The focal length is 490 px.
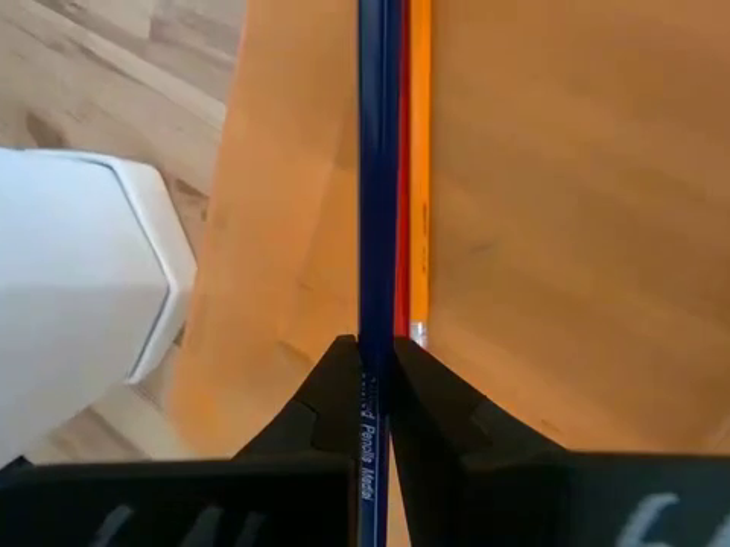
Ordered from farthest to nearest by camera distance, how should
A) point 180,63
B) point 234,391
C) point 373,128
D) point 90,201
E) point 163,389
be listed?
point 163,389, point 234,391, point 180,63, point 90,201, point 373,128

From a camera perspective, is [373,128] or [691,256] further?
[691,256]

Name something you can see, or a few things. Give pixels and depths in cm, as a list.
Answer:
- orange pencil [422,166]: 18.6 cm
- dark pencil [374,183]: 8.5 cm

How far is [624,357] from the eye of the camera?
0.179m

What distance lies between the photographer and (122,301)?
0.658ft

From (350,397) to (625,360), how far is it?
14.1 cm

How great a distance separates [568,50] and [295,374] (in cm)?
17.3

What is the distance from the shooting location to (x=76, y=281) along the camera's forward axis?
0.175 metres

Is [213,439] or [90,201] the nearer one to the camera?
[90,201]

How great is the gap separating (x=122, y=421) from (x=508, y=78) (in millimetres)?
288

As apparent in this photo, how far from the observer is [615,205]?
6.69 inches

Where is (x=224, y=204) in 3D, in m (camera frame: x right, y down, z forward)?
(-0.067, -0.033, 0.230)

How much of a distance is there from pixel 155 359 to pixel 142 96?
5.28 inches

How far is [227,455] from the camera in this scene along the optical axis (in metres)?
0.268

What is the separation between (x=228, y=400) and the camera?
0.849 feet

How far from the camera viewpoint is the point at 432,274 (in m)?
0.199

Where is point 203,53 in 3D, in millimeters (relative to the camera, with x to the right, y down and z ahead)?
(-73, -99, 217)

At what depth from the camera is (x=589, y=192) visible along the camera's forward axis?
17.2cm
